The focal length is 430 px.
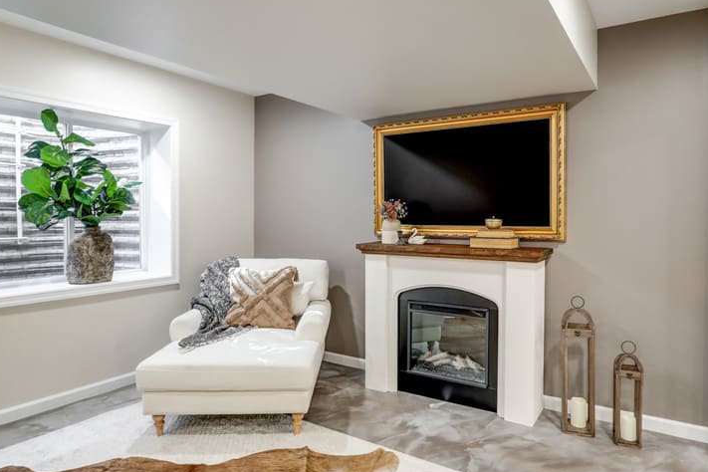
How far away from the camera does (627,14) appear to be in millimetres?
2450

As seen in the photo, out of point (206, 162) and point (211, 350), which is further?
point (206, 162)

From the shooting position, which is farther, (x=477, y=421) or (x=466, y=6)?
(x=477, y=421)

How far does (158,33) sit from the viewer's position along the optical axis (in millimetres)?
1959

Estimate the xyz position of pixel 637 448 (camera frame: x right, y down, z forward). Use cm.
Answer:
(161, 120, 243)

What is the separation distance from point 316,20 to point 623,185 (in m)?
2.12

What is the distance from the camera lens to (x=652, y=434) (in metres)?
2.59

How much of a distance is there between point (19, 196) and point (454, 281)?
3.12 meters

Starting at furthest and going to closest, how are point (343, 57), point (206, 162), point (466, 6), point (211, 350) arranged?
point (206, 162) → point (211, 350) → point (343, 57) → point (466, 6)

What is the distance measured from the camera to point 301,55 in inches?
86.5

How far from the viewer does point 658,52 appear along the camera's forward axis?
2.49m

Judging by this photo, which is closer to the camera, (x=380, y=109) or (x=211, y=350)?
(x=211, y=350)

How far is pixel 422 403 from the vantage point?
307 cm

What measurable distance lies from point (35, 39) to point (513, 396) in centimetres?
393

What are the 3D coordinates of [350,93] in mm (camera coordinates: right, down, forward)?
(-22, -950, 2858)

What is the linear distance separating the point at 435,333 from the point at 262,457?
4.81ft

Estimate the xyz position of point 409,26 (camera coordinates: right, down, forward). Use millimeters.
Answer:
(240, -893, 1817)

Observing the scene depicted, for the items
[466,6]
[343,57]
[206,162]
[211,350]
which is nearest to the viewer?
[466,6]

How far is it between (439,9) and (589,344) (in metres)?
2.16

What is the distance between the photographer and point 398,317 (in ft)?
10.9

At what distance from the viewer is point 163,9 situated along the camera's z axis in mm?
1727

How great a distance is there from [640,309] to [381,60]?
2164 mm

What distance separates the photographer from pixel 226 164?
4.25 meters
